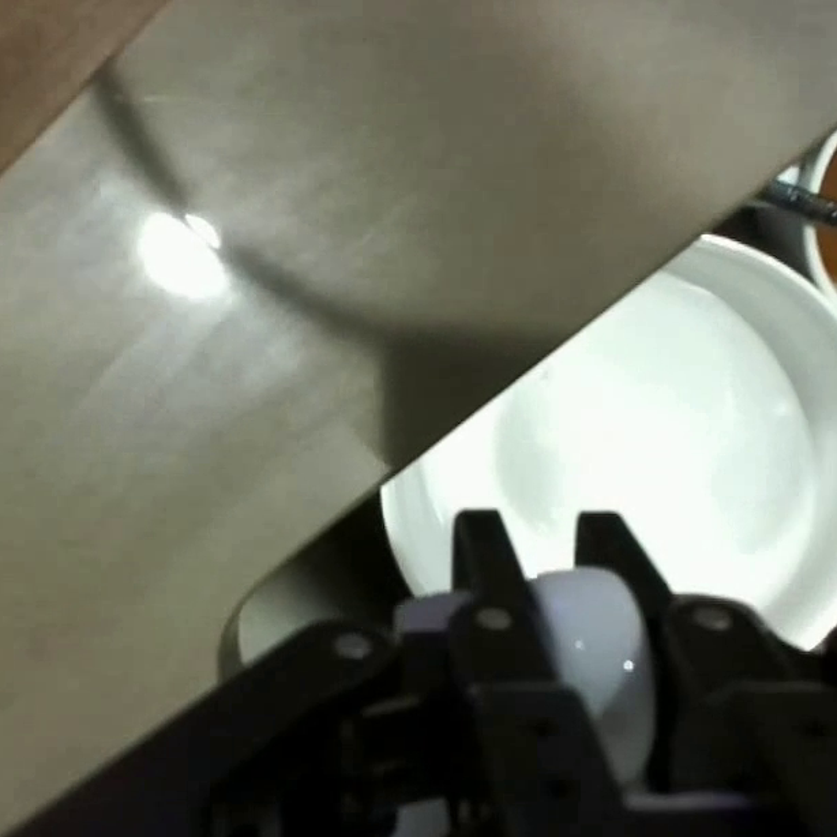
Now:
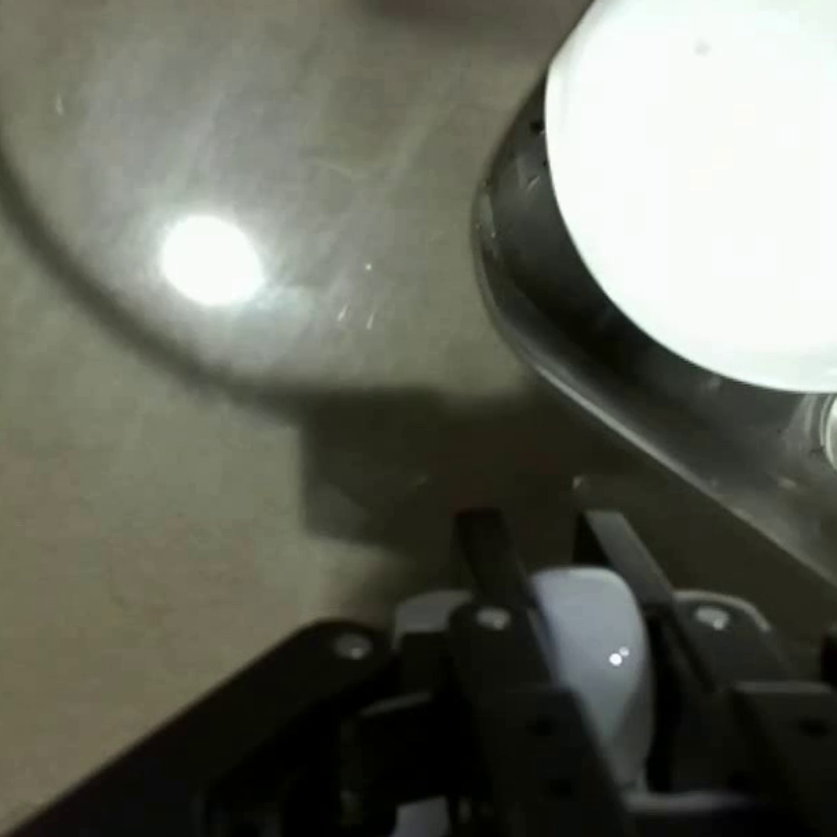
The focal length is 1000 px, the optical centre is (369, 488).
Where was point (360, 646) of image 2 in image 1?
on the gripper
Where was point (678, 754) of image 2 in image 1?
on the gripper
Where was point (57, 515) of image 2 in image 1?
out of view
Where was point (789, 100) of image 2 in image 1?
[602, 446]
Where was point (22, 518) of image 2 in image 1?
out of view
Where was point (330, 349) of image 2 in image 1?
[93, 703]
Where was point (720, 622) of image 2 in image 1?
on the gripper
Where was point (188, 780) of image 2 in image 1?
on the gripper
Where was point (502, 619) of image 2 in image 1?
on the gripper
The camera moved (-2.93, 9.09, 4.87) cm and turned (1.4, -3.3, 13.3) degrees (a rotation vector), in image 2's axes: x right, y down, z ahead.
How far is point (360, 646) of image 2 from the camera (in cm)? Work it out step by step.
In image 1: it moves with the camera, so can't triangulate
Depth ≈ 12.1 cm
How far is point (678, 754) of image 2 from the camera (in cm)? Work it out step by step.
In image 1: it moves with the camera, so can't triangulate
Depth ≈ 12.1 cm
